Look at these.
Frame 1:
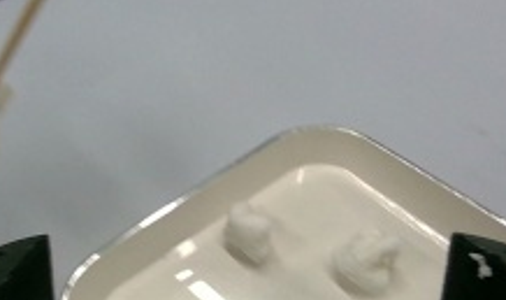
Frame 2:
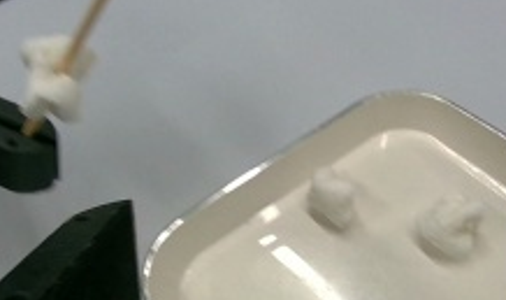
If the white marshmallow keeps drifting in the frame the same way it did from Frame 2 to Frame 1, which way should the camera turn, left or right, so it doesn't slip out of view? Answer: left
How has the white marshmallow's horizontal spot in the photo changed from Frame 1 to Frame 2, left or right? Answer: right
